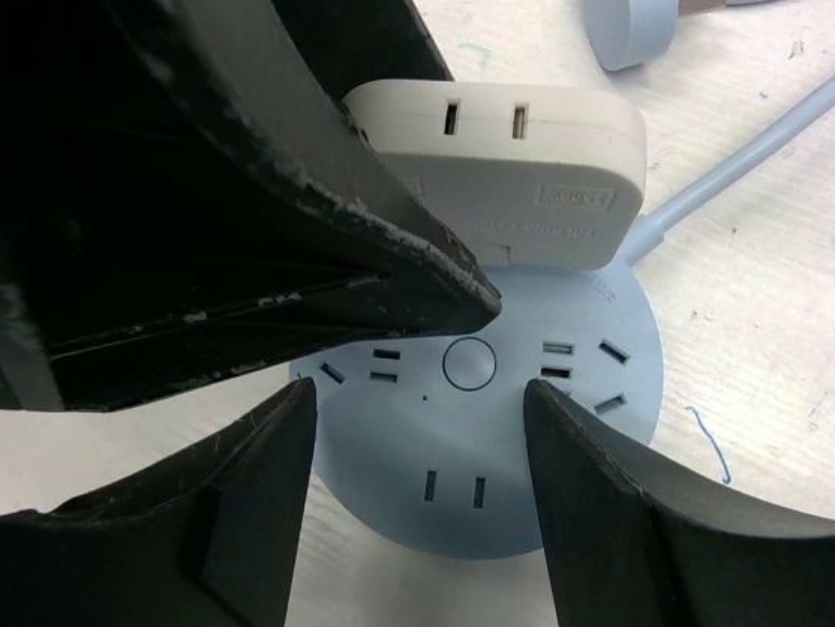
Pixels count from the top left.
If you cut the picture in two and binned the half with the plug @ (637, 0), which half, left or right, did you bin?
right
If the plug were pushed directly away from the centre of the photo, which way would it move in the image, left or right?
right
